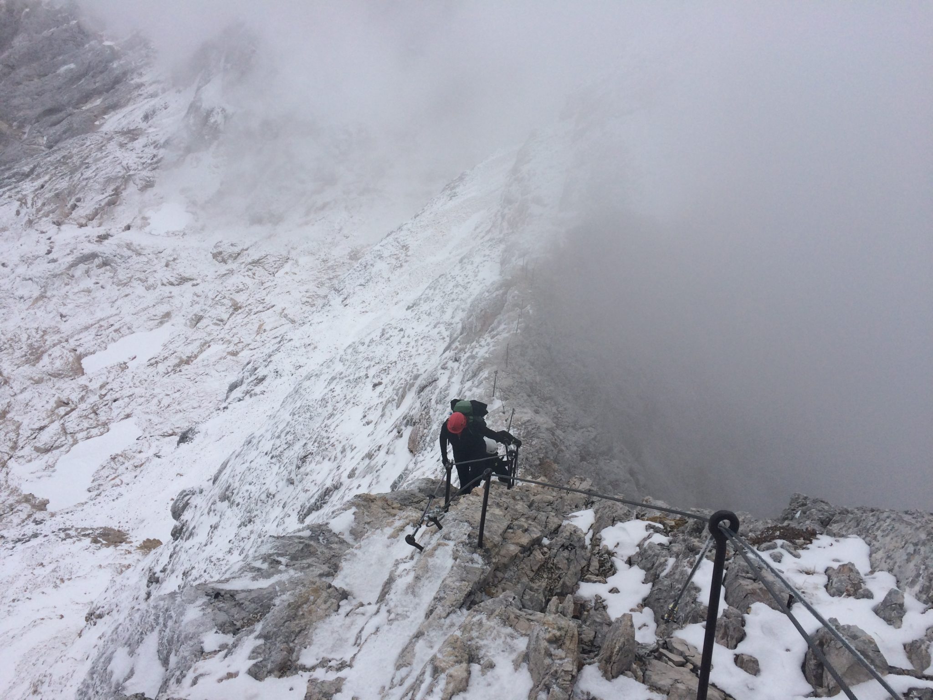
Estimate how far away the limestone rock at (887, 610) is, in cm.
427.3
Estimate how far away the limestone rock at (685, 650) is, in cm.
434.8
